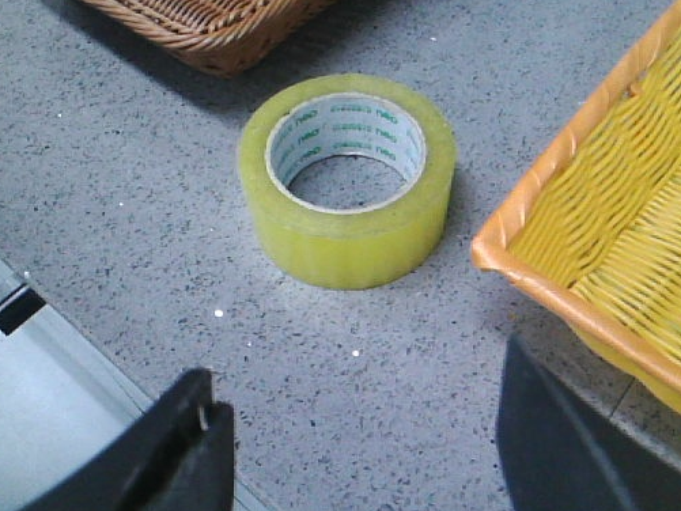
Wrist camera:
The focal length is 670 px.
What's the distance to point [197, 8] from the camera position?
17.9 inches or so.
What depth would a depth sensor at the camera report for point [71, 314]?
Roughly 13.7 inches from the viewpoint.
Depth estimate for point [151, 93], please.
17.0 inches from the camera.
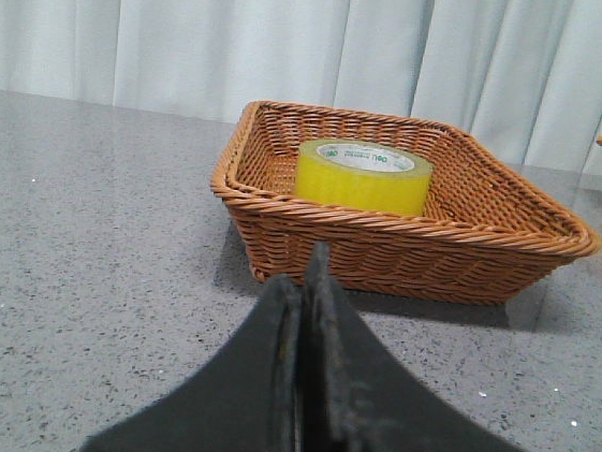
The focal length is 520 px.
What's the distance to point [258, 381] from the camera position?
2.8 inches or so.
What depth would a depth sensor at the camera report for point [26, 377]?
Roughly 9.5 inches from the viewpoint.
Depth estimate for point [528, 293], please.
15.3 inches from the camera.
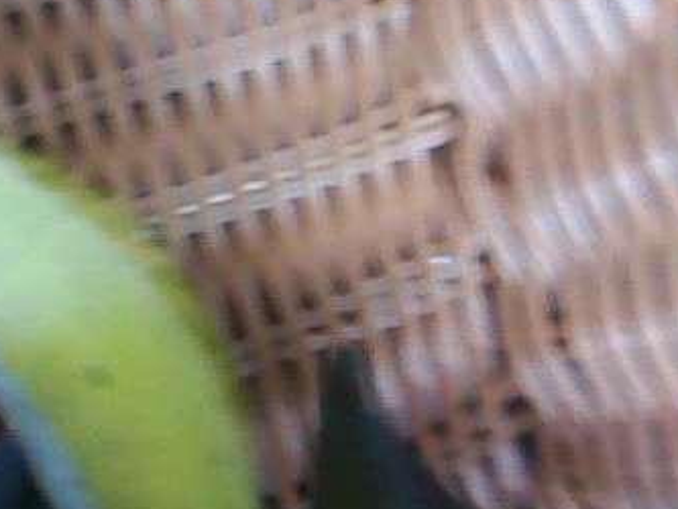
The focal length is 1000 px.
What's the distance to point [477, 210] from the camera position?
5.8 inches or so.
What depth would a depth sensor at the camera report for point [161, 141]?
Roughly 5.8 inches from the viewpoint.
Depth estimate for point [520, 501], please.
6.0 inches from the camera.
